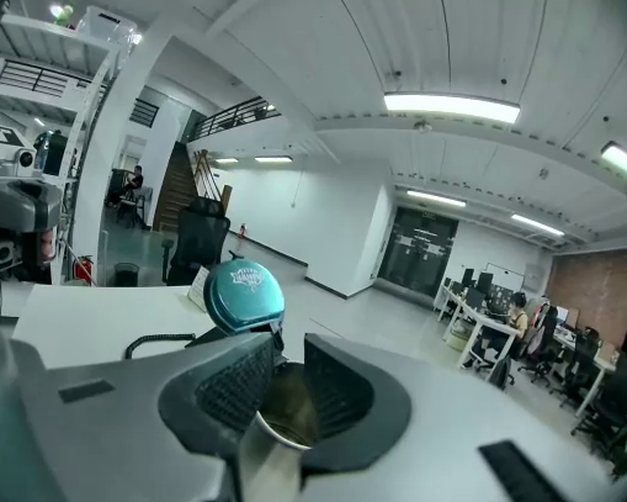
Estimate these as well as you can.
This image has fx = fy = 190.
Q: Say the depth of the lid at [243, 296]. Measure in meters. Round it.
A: 0.17 m.
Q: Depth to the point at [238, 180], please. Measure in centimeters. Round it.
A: 544 cm.
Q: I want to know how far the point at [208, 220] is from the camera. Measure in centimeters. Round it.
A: 162 cm.
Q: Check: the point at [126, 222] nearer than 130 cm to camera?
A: Nope.
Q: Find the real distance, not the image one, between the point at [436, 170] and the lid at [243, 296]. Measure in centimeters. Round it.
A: 406 cm.
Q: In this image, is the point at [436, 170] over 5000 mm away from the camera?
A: Nope.
